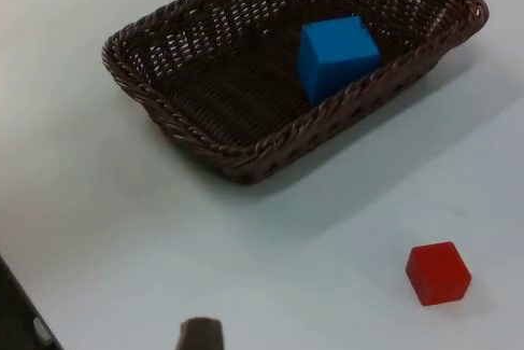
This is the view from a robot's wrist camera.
Query: Set the gripper width for the red block: how wide is it?
Result: 0.039 metres
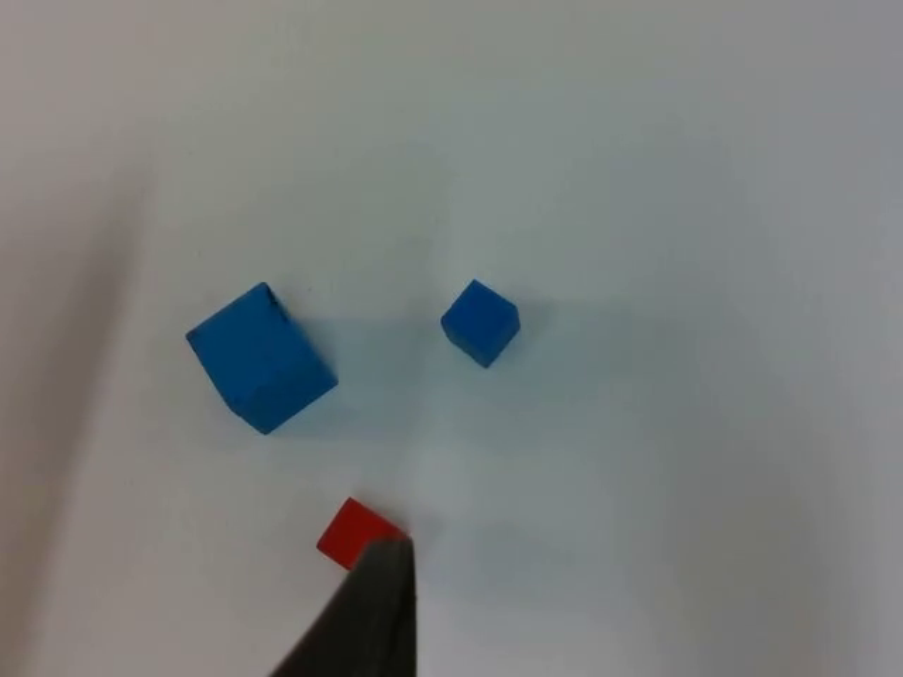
Query: Set the gripper width for the small blue cube at 480,322: how wide is it?
Result: 0.036 metres
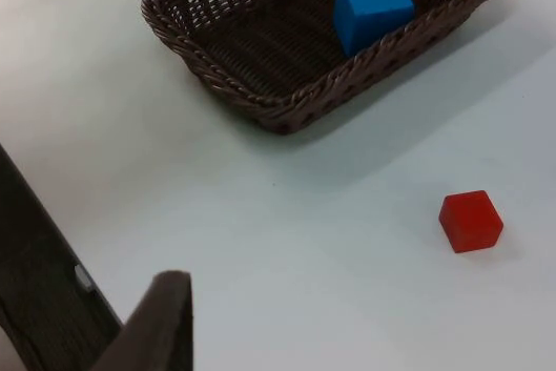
Query: Set the gripper width for the red cube: how wide is it?
Result: 0.038 metres
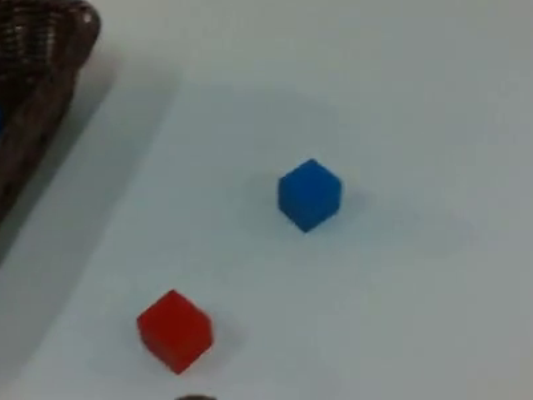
Query: Set the gripper width for the small blue block at 309,194: how wide is it?
Result: 0.042 metres
